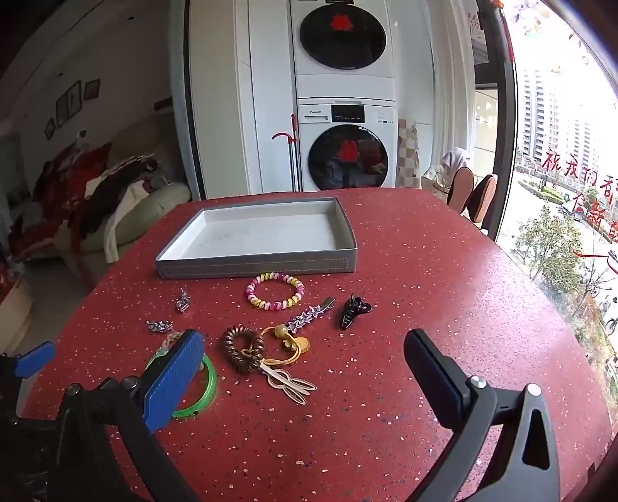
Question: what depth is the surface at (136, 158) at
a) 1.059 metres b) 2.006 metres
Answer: a

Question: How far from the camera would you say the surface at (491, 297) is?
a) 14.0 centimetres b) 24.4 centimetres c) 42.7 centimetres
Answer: b

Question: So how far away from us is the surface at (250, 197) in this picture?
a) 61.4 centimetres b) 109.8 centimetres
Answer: a

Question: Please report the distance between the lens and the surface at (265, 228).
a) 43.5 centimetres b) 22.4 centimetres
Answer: a

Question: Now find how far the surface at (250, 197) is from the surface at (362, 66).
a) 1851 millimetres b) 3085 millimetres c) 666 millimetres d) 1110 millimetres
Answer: d

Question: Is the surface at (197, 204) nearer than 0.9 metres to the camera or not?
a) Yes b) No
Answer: a

